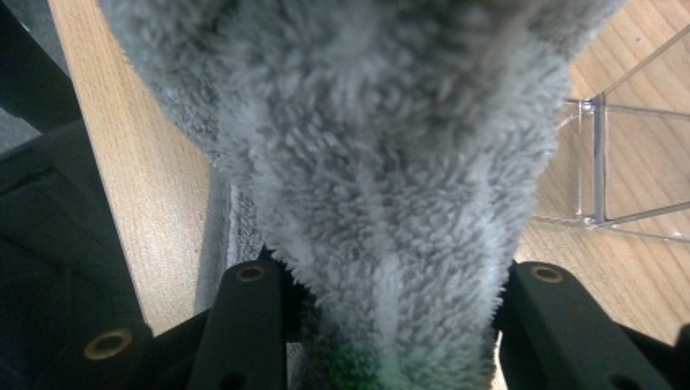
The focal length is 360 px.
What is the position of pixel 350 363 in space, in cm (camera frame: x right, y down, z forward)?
(0.1, 3.5, 7.2)

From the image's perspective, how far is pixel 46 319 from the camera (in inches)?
7.04

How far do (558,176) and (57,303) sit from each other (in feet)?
0.80

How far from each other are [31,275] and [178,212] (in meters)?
0.13

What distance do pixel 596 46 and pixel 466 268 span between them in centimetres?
12.3

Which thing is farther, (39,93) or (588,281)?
(39,93)

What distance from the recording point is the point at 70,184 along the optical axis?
215 mm

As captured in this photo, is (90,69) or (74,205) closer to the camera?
(90,69)

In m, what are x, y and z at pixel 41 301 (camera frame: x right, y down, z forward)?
(-0.157, 0.056, 0.182)

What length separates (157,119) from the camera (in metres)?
0.13

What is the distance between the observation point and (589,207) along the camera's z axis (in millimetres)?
120

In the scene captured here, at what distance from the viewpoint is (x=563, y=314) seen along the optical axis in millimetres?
60

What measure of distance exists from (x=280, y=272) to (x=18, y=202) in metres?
0.24

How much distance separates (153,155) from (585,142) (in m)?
0.16

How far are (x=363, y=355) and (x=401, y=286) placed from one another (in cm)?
1.7

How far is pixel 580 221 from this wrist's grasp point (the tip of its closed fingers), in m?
0.07

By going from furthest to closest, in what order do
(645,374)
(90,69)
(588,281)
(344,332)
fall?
(90,69), (588,281), (344,332), (645,374)

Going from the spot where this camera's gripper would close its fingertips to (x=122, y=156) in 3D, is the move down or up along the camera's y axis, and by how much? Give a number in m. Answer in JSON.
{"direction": "up", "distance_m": 0.020}

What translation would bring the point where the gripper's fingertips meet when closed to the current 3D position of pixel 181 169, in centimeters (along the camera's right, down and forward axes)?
(-6.7, -1.5, 1.4)

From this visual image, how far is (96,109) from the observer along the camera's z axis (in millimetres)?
133

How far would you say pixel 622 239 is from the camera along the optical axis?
117 millimetres

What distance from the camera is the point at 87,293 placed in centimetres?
19.4

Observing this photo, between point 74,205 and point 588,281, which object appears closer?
point 588,281

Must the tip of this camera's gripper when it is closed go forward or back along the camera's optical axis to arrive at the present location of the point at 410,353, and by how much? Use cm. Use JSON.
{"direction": "back", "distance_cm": 4.3}

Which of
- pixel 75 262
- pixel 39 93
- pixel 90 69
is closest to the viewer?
pixel 90 69

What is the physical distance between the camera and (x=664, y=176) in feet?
0.40

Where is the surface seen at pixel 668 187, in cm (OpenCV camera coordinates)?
(11.2, -0.2, 12.1)
